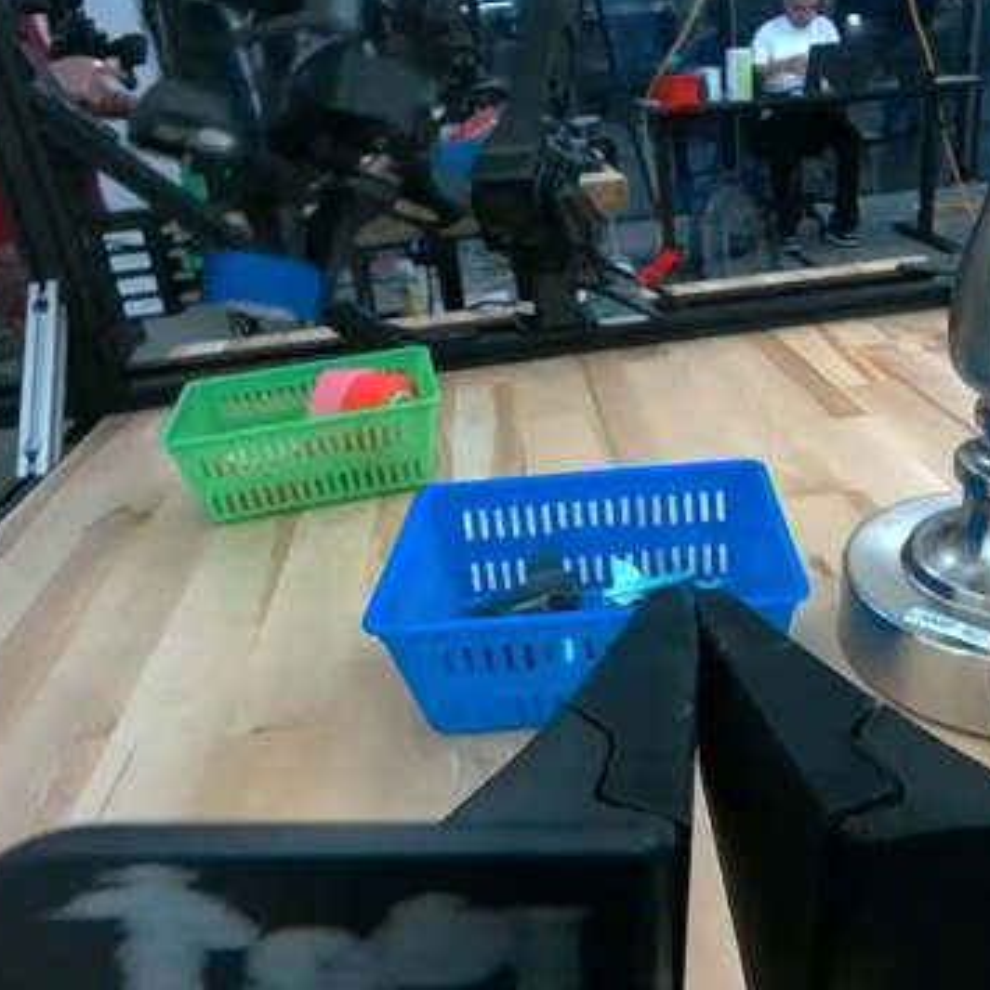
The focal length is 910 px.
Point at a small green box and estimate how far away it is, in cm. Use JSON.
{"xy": [271, 461], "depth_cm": 50.9}
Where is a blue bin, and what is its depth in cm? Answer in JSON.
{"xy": [687, 517], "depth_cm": 40.7}
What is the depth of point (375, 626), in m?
0.316
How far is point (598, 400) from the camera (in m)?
0.653
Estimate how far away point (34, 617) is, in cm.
44.1
